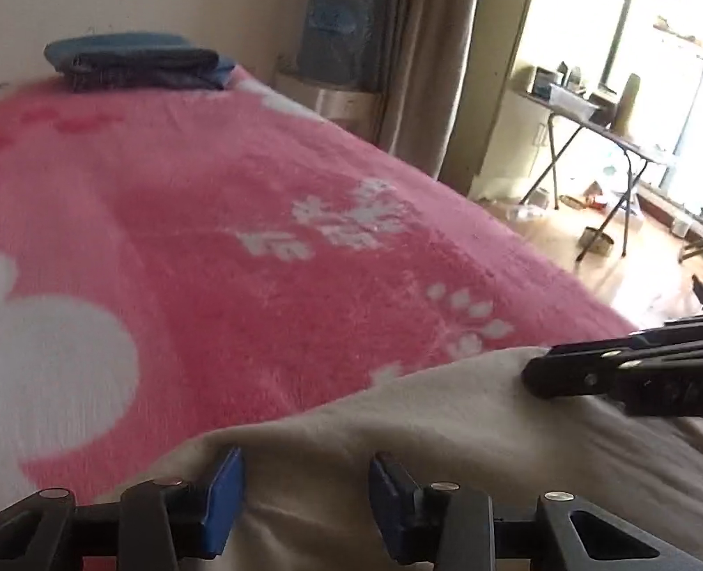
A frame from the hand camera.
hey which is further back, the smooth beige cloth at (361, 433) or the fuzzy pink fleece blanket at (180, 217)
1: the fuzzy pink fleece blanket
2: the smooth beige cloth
1
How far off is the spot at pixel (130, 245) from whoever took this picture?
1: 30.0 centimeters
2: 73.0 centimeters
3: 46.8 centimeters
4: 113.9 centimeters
1
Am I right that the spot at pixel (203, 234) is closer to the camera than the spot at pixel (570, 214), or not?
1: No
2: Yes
2
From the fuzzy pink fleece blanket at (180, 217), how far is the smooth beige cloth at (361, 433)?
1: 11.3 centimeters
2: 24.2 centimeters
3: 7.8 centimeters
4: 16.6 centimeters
2
